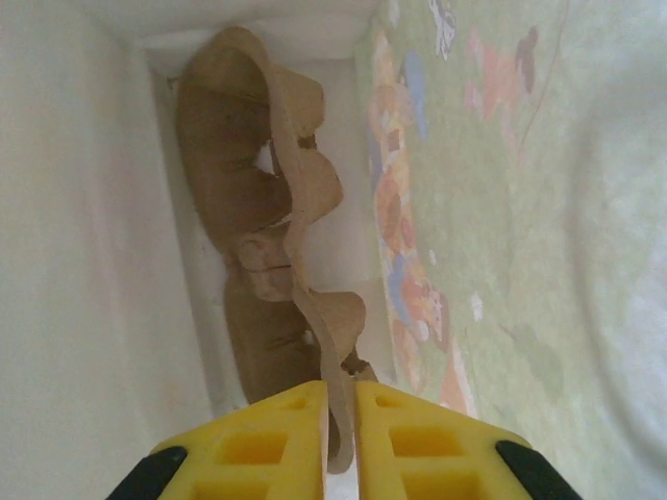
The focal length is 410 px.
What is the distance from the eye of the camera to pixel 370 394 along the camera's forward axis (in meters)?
0.082

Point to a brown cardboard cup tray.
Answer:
[245,188]

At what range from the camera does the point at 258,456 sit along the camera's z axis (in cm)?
7.1

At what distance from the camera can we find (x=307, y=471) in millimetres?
58

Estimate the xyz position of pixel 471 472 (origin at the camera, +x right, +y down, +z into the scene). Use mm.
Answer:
(19, 32, 57)

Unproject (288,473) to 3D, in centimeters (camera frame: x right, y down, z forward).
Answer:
(-0.6, 3.1, 5.7)

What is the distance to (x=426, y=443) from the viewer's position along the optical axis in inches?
2.80

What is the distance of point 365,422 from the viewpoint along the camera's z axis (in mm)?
71

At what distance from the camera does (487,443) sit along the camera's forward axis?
6.3 cm

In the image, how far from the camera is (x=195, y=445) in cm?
6.4

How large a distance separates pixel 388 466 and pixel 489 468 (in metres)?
0.014

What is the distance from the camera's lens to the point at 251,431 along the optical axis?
0.232 feet
